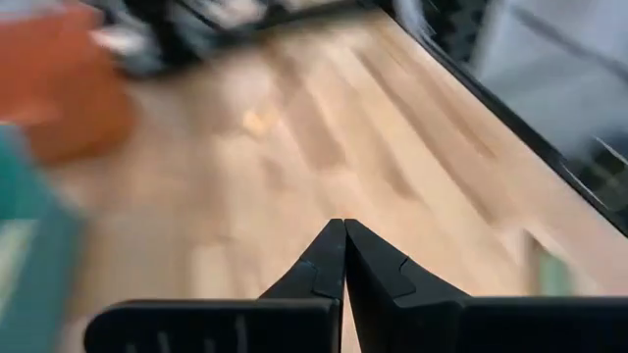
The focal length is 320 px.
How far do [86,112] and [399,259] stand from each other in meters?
0.417

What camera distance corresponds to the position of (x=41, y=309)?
9.77 inches

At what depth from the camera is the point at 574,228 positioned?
10.82 inches

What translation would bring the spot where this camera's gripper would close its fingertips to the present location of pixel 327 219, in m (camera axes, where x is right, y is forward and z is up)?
(0.001, 0.203, -0.020)

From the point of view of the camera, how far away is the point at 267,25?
525mm

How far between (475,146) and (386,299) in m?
0.333

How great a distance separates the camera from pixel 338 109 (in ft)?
1.362

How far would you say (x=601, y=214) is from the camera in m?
0.280

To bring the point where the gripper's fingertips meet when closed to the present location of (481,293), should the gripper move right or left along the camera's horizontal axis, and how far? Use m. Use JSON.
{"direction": "right", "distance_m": 0.122}

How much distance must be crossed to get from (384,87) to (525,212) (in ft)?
0.764

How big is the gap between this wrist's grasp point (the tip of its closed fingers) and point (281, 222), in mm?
214

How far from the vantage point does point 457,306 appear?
1.50 inches

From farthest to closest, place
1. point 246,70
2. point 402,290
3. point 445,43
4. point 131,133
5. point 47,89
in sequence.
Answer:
point 445,43
point 246,70
point 131,133
point 47,89
point 402,290

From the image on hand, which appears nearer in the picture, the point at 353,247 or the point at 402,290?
the point at 402,290

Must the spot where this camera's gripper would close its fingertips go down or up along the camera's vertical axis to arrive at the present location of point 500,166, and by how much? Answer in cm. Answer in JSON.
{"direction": "up", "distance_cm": 3.2}

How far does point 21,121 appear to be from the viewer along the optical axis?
335 millimetres

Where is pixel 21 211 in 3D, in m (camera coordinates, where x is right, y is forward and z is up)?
(-0.307, 0.327, -0.034)

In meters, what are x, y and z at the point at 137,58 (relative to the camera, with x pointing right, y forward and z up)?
(-0.289, 0.510, 0.196)

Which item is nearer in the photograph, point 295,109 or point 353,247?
point 353,247

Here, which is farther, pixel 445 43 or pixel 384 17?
pixel 445 43

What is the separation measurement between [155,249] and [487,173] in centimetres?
34.3

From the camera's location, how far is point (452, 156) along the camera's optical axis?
13.47 inches

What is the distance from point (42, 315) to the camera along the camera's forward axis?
0.249m

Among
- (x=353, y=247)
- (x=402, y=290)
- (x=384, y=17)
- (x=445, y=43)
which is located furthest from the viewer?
(x=445, y=43)

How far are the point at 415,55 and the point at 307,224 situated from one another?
0.319m

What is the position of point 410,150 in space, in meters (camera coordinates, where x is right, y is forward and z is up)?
(0.106, 0.356, 0.032)

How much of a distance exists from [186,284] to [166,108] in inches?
11.06
